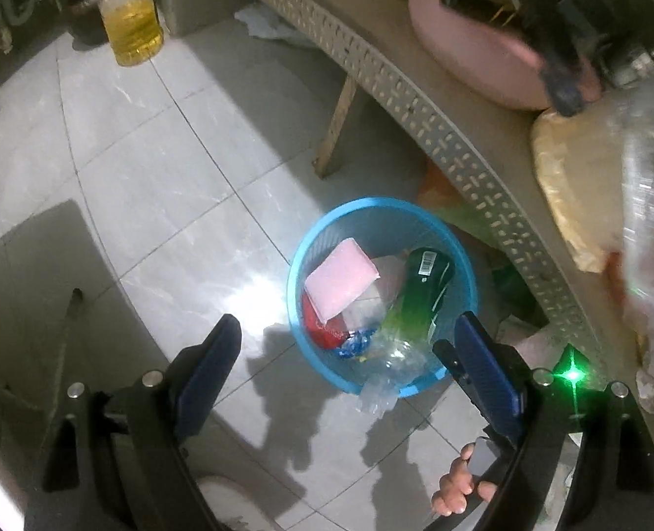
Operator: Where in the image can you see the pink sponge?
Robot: [342, 286]
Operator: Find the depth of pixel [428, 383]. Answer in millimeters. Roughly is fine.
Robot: 335 millimeters
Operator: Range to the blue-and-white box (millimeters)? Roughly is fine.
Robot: I can't tell, because I don't see any blue-and-white box.
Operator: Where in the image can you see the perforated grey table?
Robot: [396, 87]
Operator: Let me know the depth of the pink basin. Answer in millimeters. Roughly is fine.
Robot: 183 millimeters
